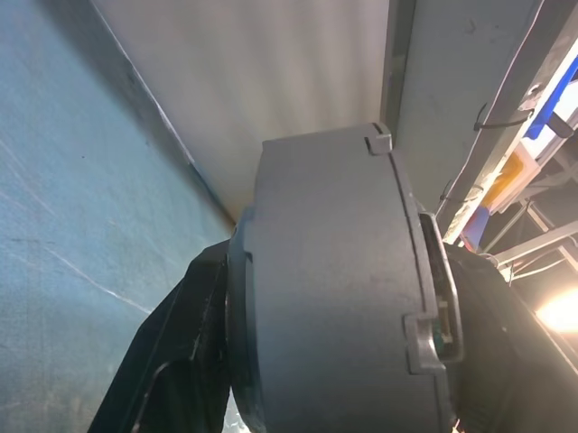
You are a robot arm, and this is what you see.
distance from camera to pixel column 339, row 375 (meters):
0.060
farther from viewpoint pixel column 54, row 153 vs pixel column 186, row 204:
pixel column 186, row 204
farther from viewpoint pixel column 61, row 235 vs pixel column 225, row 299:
pixel column 61, row 235
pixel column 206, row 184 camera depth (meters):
0.752
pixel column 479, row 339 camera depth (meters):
0.065
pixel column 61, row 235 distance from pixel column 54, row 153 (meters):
0.068
